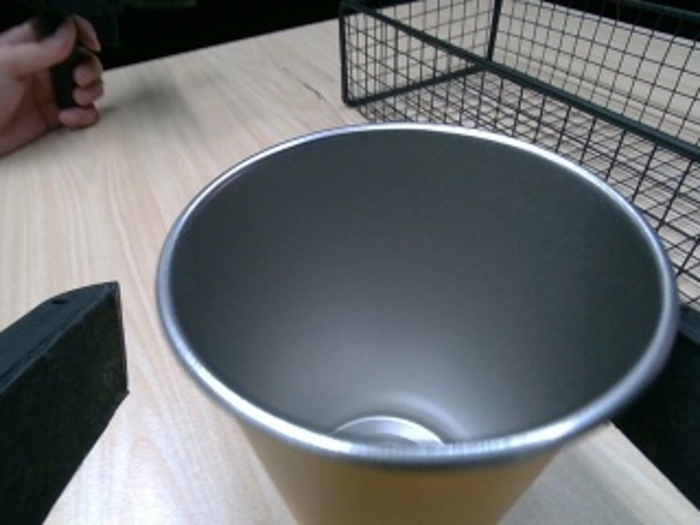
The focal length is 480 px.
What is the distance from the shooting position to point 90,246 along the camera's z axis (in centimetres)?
26.2

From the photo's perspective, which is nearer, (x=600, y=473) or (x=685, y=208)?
(x=600, y=473)

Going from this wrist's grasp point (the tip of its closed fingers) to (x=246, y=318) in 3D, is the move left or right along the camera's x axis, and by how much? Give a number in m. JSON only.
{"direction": "left", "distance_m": 0.024}

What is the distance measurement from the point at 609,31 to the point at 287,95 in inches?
13.00

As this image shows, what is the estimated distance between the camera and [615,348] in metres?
0.07

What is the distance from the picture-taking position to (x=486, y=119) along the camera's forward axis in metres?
0.36

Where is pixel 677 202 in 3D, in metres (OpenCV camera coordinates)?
(0.179, -0.033, 0.277)

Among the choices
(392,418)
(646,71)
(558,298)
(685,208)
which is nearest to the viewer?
(558,298)

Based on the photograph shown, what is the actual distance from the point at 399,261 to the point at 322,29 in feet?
1.61

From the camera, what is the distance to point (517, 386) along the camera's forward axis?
0.13 metres

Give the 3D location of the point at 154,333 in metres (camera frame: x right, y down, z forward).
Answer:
(-0.091, 0.033, 0.214)

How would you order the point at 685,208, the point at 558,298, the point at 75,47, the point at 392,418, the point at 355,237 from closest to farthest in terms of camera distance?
the point at 558,298 < the point at 355,237 < the point at 392,418 < the point at 685,208 < the point at 75,47

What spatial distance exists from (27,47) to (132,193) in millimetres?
140

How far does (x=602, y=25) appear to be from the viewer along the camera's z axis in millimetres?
507

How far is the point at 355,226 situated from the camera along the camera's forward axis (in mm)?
130

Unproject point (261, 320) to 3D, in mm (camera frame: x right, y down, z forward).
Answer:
(-23, 15, 122)

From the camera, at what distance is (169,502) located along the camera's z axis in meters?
0.16

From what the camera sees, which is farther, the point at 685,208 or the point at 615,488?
the point at 685,208

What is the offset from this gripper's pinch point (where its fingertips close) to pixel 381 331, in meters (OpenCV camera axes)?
(0.011, 0.015, 0.035)

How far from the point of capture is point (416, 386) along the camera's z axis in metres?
0.15

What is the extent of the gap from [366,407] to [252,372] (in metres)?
0.05

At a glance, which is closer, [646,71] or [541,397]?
[541,397]

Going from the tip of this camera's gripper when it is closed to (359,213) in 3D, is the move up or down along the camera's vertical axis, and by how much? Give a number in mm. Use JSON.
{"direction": "up", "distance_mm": 20}

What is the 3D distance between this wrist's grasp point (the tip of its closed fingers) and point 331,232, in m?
0.02

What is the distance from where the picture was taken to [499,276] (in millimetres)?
124

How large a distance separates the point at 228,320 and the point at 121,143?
309mm

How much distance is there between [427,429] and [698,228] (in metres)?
0.20
